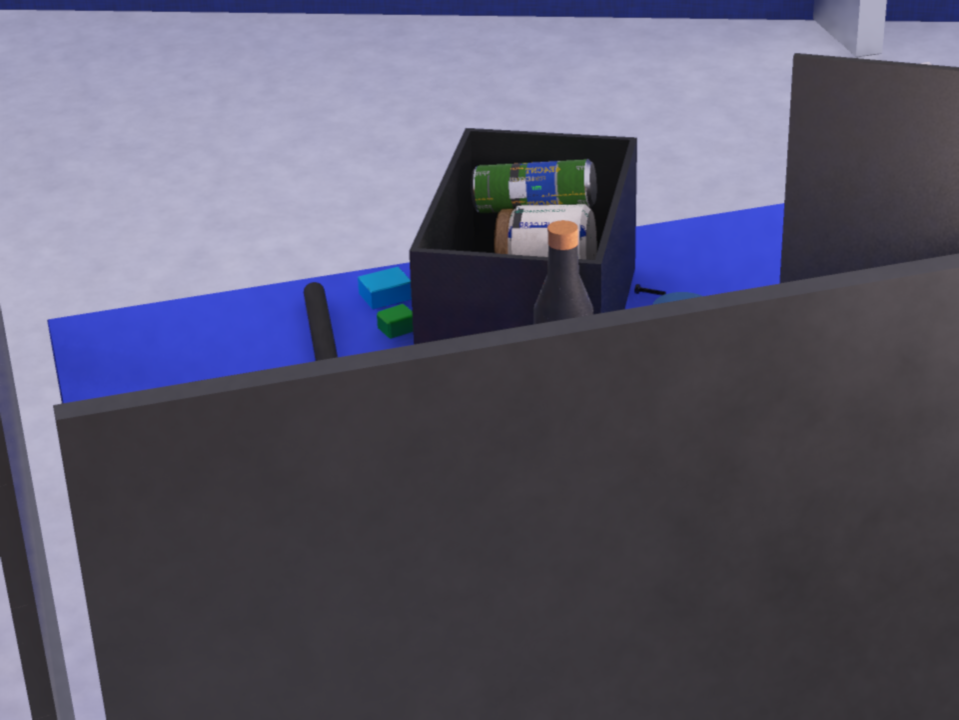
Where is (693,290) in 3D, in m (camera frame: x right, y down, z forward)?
(0.249, -0.081, 2.284)

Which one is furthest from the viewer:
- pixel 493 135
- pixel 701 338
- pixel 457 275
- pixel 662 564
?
pixel 493 135

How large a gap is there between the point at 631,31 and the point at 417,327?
9.791 feet

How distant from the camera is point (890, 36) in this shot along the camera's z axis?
190.82 inches

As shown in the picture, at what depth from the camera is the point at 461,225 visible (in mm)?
2258

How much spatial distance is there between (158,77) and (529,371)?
11.441ft

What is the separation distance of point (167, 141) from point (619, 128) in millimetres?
1023

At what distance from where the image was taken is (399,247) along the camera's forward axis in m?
3.993

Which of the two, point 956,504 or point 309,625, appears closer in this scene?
point 309,625

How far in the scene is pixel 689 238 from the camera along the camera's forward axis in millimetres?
2391

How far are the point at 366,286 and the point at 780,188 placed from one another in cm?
207.0

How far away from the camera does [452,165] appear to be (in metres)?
2.195

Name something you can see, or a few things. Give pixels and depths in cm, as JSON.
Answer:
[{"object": "can", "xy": [533, 185], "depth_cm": 217.0}]

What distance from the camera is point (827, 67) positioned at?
179.9 centimetres

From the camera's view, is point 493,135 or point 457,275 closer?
point 457,275

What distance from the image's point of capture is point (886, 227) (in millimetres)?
1865

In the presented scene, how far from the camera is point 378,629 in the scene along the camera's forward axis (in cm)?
152.3

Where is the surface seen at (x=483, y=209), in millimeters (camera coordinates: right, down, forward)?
(5, -168, 2198)
